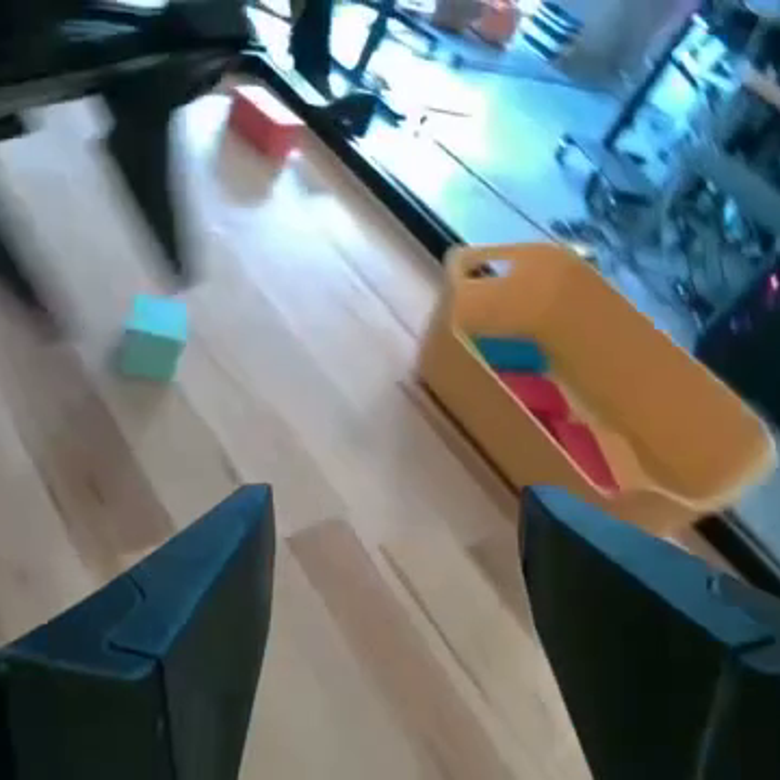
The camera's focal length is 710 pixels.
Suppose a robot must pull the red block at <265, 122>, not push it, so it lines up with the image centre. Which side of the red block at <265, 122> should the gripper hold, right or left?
right
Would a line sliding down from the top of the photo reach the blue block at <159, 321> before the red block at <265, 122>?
no
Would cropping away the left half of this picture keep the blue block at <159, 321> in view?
no
